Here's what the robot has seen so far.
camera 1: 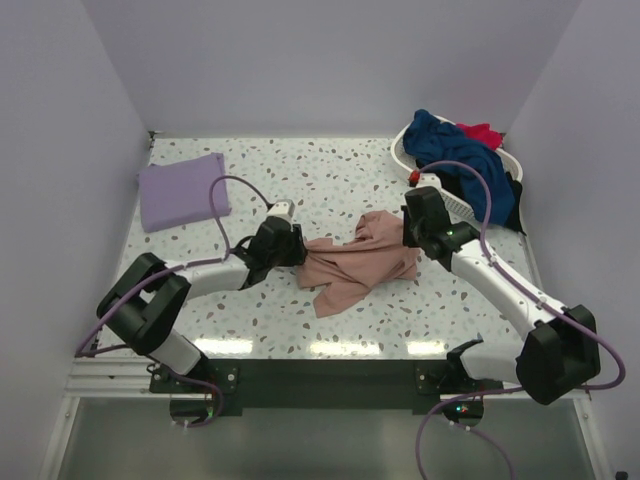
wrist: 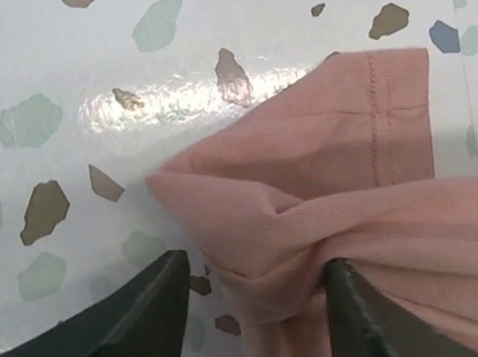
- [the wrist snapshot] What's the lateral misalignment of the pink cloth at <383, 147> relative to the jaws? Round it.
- Right by 5 cm
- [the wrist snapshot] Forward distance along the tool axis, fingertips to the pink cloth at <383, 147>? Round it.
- 6 cm
